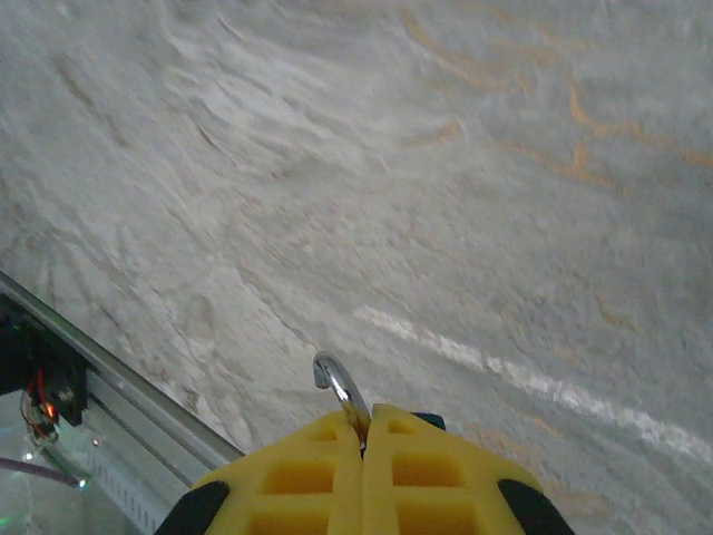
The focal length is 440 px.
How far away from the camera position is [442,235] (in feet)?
0.551

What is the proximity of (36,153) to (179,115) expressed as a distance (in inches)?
8.63

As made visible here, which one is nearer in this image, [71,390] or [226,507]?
[226,507]

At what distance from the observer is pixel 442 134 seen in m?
0.162

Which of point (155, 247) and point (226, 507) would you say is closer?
point (226, 507)

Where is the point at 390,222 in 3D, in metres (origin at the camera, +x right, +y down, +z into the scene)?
(0.013, -0.019, 0.180)

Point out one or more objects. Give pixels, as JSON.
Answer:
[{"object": "padlock", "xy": [338, 388]}]

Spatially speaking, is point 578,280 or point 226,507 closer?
point 226,507

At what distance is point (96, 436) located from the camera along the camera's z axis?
387 millimetres

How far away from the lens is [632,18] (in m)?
0.124

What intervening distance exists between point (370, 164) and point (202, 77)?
0.121 m

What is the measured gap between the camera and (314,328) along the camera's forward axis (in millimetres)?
214

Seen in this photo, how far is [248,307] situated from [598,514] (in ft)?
0.596

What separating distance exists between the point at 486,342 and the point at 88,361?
36.1 cm

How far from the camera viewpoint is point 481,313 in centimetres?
16.3

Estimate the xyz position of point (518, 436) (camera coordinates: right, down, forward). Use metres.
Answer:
(0.060, 0.063, 0.161)

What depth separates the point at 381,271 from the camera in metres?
0.186

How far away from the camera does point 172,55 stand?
0.249 meters
